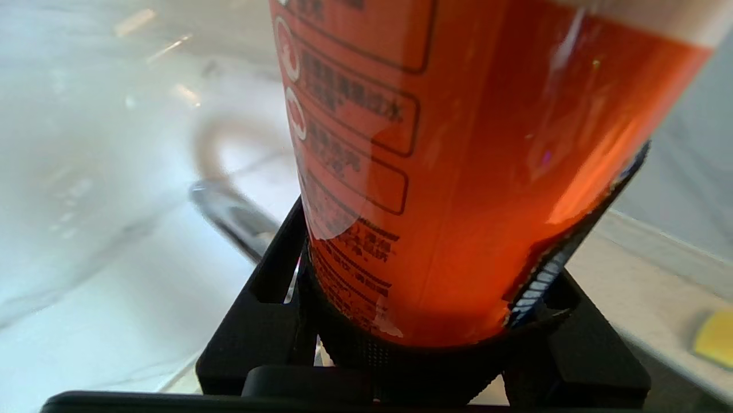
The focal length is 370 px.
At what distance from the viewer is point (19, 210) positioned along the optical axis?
33.6 centimetres

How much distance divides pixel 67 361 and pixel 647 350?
66.7 centimetres

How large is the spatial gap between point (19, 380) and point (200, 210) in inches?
10.27

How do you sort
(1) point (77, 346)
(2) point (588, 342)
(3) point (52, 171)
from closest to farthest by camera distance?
1. (2) point (588, 342)
2. (3) point (52, 171)
3. (1) point (77, 346)

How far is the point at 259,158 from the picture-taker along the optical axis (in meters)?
0.462

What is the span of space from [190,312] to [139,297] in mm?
72

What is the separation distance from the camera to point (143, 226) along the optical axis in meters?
0.414

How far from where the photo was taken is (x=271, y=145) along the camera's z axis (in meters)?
0.464

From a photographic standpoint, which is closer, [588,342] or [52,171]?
[588,342]

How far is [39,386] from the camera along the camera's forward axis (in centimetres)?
42.2

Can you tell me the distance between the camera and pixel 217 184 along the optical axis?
44.7 cm

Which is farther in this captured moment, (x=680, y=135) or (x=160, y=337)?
(x=160, y=337)

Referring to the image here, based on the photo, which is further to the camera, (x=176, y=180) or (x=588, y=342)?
(x=176, y=180)

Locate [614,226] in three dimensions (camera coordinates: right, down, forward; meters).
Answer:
(0.331, 0.020, 0.504)

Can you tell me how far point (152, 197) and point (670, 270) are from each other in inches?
24.42

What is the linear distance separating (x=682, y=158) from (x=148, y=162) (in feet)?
1.797

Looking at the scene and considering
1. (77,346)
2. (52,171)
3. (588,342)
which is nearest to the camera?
(588,342)

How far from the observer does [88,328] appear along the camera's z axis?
0.427 metres

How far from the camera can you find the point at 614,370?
2.71 inches

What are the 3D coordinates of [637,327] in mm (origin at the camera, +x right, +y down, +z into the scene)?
(318, 136, 441)

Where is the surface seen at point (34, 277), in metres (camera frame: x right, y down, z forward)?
(-0.333, 0.065, 0.369)

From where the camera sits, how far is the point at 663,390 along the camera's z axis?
0.446 metres

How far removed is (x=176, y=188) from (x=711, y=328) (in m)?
0.614
